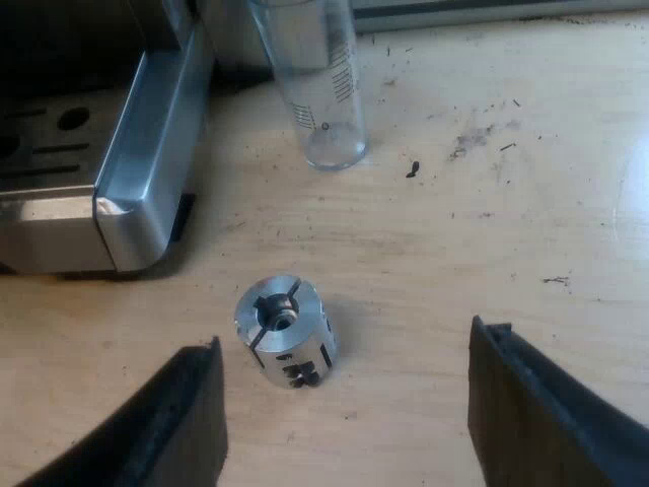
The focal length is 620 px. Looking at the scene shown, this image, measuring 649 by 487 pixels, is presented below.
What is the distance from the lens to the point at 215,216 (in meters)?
0.372

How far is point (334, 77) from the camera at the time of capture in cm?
32.1

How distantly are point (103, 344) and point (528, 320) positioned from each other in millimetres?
219

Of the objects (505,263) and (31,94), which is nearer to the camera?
(505,263)

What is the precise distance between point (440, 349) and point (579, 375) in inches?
2.45

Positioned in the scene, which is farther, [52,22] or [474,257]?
[52,22]

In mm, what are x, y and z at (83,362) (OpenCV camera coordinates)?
(-131, 57, 328)

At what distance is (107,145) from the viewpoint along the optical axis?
0.330 m

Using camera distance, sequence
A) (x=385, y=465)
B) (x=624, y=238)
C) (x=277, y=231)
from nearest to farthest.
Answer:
1. (x=385, y=465)
2. (x=624, y=238)
3. (x=277, y=231)

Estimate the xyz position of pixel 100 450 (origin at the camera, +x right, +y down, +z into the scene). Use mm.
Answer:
(-29, 25, 79)

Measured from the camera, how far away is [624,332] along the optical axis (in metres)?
0.288

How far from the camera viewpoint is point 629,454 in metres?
0.074

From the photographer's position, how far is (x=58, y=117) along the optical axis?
354 millimetres

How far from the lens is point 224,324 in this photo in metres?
0.327

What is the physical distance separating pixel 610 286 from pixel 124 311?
9.96 inches

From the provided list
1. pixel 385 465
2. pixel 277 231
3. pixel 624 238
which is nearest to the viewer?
pixel 385 465

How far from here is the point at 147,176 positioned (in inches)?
12.64

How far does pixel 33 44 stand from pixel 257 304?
9.17 inches

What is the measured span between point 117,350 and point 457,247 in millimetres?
188

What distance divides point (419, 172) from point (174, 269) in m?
0.152

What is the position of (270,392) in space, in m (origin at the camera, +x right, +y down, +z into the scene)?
(-0.031, 0.067, 0.300)

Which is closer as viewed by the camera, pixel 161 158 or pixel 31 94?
pixel 161 158

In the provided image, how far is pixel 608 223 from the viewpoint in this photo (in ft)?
1.057
